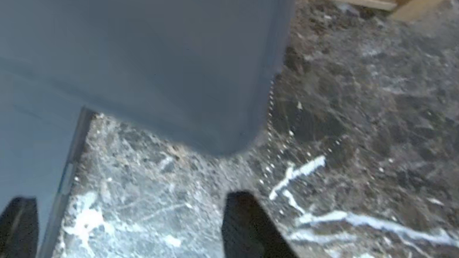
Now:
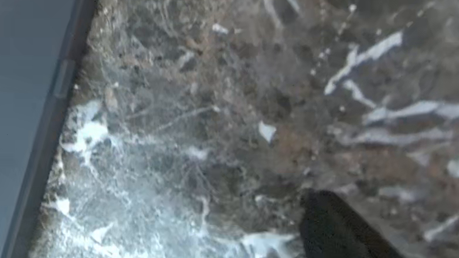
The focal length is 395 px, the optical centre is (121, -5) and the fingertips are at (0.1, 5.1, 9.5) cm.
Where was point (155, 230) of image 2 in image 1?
out of view
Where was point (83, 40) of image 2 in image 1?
[83, 139]
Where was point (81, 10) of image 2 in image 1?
[82, 114]
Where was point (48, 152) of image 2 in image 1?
[55, 231]
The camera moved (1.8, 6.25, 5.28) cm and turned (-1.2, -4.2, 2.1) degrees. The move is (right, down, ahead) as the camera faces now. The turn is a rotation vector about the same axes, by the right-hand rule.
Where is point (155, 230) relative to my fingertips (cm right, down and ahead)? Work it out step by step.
Same point in image 1: out of view, so can't triangulate
Estimated depth: about 18.1 cm
Right of the camera: about 1.6 cm
Down from the camera: about 10.0 cm
From the fingertips = (right, down, depth) - fingertips = (1.6, 10.0, 18.1) - (0.1, 5.1, 9.5) = (1.5, 4.9, 8.6) cm
Would the fingertips close on that exact spot? no
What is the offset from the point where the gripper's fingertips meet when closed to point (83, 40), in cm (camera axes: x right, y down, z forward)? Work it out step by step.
Same point in image 1: (83, 139)
Lens distortion: small, but non-square pixels can throw off triangulation
Estimated depth: about 20.7 cm
Right of the camera: about -2.0 cm
Down from the camera: about 2.2 cm
From the fingertips = (right, down, depth) - fingertips = (-2.0, 2.2, 20.7) - (0.1, 5.1, 9.5) = (-2.1, -2.9, 11.2) cm
Would the fingertips close on that exact spot? no
